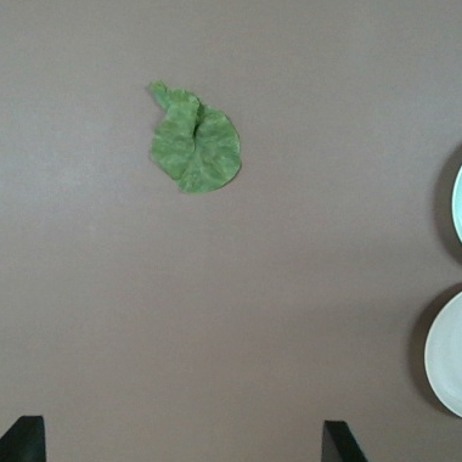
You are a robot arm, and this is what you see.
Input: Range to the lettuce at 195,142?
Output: 590 mm
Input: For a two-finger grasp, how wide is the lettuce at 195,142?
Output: 105 mm
